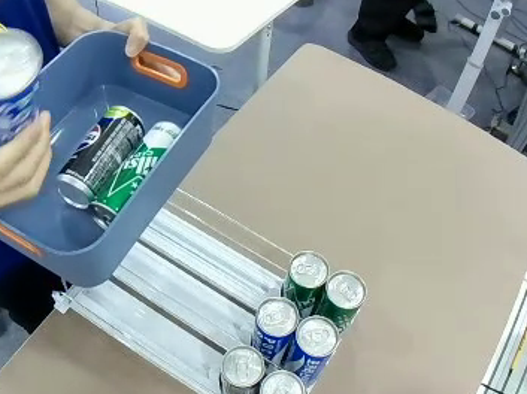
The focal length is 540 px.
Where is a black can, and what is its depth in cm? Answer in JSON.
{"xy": [115, 136], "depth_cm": 56.3}
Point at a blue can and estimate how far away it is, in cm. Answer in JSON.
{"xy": [278, 315], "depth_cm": 63.2}
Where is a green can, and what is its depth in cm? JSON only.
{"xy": [344, 296], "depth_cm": 64.5}
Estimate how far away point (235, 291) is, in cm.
79.4
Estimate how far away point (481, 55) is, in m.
1.663
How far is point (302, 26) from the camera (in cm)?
244.9
